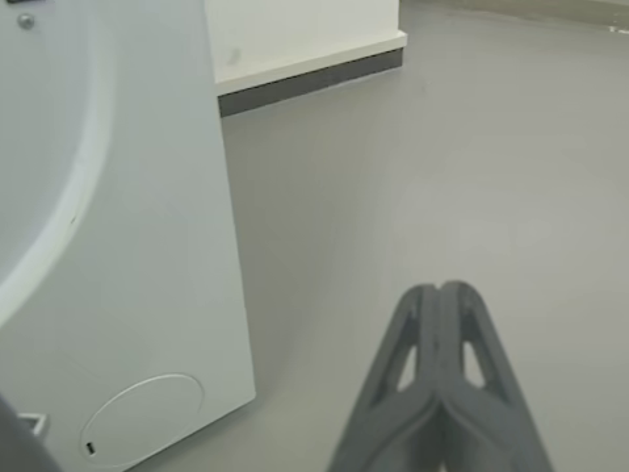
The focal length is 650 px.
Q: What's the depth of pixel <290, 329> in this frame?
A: It's about 82.6 centimetres away.
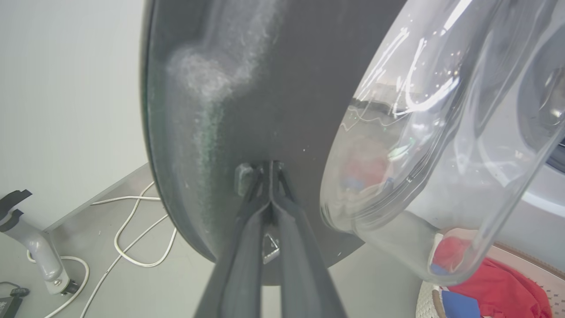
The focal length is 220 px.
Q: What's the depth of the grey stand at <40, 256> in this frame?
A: It's about 50.9 centimetres away.
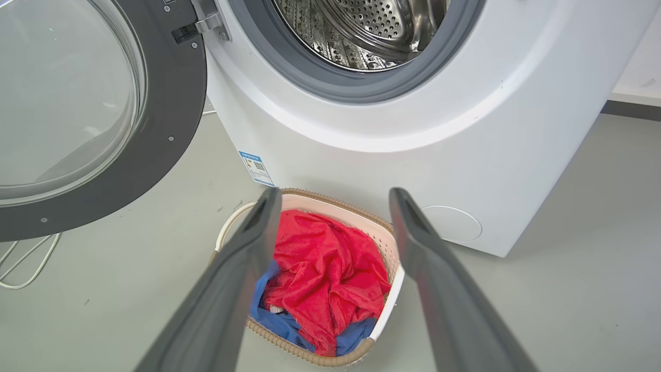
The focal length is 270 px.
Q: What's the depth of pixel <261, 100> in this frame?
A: It's about 49.9 centimetres away.
